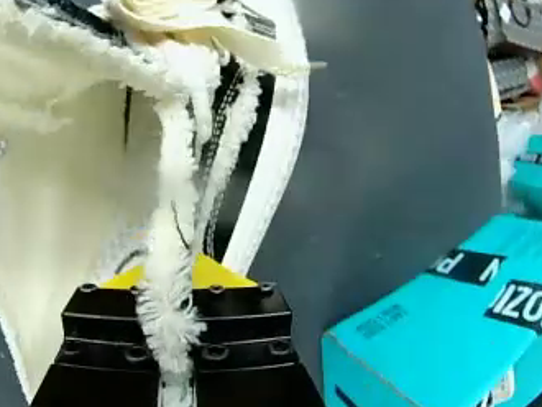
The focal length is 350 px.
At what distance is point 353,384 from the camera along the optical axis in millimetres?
260

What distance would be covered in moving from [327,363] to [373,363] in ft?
0.232

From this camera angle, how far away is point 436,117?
31.5 centimetres

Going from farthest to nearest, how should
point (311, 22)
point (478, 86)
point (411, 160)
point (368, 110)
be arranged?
point (478, 86) > point (411, 160) > point (368, 110) > point (311, 22)

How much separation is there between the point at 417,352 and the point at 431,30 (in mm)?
294

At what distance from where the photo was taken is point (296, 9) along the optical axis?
241 mm

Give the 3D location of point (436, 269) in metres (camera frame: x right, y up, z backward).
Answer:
(0.175, -0.076, -0.332)

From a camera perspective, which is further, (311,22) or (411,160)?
(411,160)

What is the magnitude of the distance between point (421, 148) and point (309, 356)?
8.43 inches

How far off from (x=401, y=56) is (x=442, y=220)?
0.171 metres

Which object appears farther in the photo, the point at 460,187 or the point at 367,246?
the point at 460,187

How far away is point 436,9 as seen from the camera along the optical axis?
304 millimetres

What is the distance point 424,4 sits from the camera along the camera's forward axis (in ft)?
0.974

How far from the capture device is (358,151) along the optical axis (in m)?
0.281

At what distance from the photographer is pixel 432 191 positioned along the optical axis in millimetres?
326

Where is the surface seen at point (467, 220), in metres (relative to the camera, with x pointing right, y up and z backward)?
(0.231, -0.032, -0.360)

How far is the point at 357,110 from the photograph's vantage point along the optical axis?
27.5cm

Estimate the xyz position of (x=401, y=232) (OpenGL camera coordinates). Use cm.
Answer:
(12.5, -3.2, -31.5)

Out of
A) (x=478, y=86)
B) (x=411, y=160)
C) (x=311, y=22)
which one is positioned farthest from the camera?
(x=478, y=86)

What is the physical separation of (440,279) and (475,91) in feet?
0.684

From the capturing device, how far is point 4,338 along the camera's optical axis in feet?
0.636

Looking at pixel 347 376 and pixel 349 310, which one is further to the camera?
pixel 349 310

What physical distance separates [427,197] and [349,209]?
0.101m
